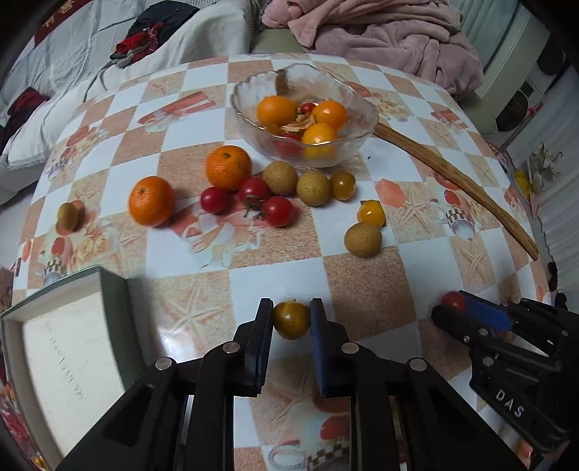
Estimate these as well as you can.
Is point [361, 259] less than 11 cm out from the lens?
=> no
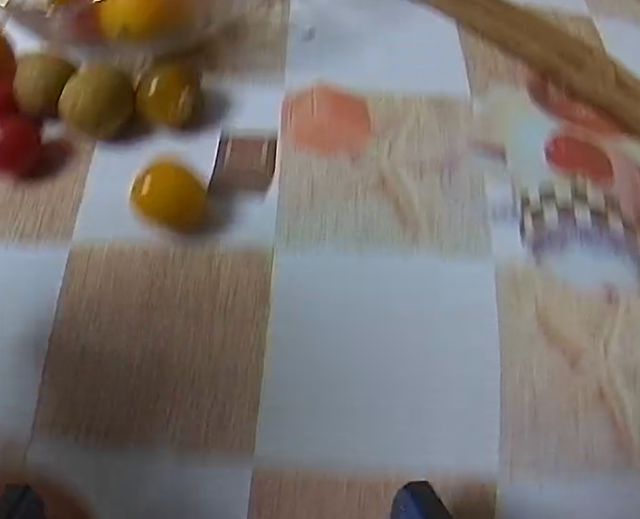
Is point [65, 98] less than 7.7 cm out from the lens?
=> no
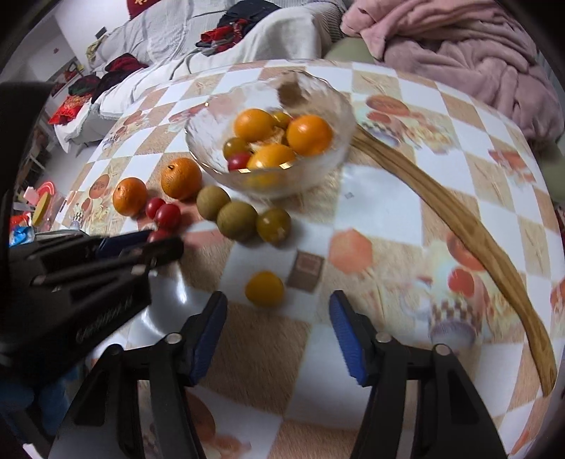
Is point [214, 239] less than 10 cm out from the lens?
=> no
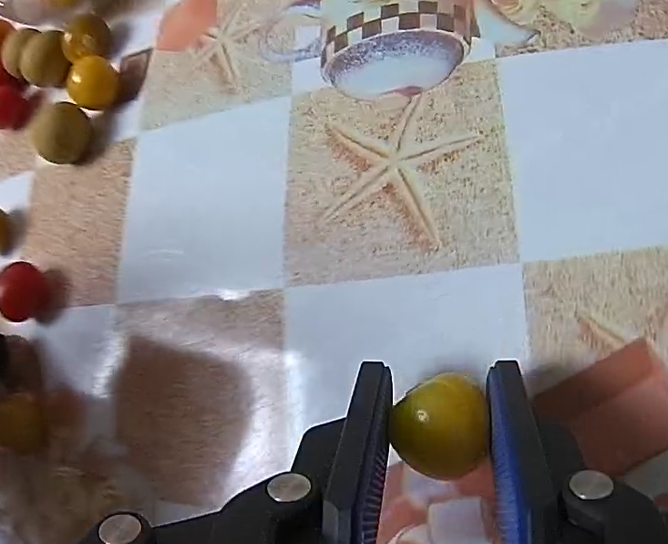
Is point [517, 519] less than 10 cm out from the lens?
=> yes
